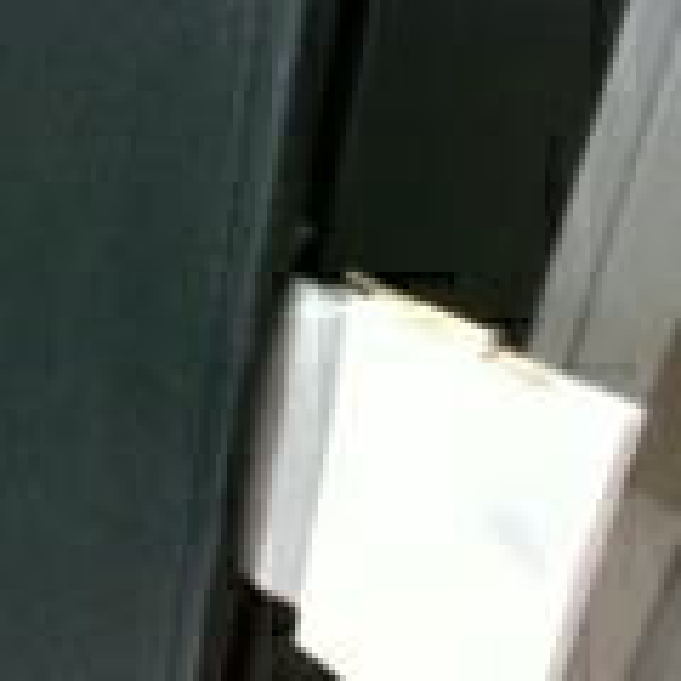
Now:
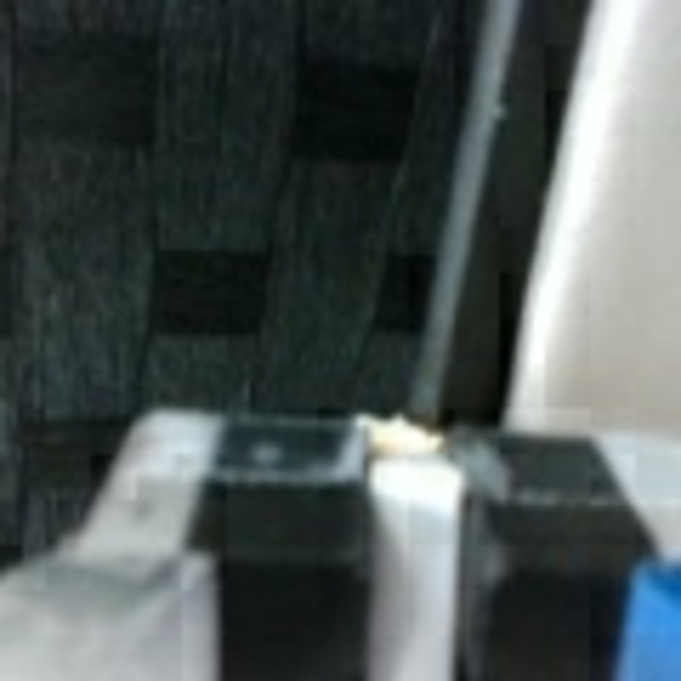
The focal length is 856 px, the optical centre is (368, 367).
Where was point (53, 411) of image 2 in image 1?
out of view
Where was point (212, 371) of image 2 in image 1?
out of view
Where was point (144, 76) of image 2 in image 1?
out of view
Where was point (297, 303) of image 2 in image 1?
out of view
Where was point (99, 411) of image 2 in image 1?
out of view
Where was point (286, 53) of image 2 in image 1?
out of view
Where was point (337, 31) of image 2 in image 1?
out of view
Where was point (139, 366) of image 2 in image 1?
out of view
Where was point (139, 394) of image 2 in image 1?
out of view
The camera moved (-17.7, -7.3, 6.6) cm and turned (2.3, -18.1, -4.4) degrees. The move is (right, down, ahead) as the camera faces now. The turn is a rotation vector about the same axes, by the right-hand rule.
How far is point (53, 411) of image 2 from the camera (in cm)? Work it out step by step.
Same point in image 1: out of view, so can't triangulate
Estimated depth: about 27.6 cm
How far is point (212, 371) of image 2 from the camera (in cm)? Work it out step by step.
Same point in image 1: out of view, so can't triangulate
Estimated depth: about 28.3 cm
